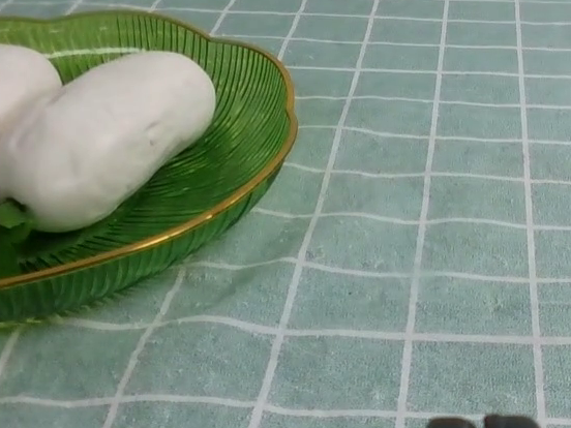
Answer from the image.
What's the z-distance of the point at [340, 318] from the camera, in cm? approximately 36.4 cm
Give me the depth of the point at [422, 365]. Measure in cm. approximately 33.8 cm
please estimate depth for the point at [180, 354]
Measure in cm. approximately 35.5 cm
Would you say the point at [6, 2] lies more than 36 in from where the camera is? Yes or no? no
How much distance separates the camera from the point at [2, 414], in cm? approximately 33.8 cm
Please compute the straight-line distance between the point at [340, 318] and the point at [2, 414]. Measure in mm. approximately 121 mm
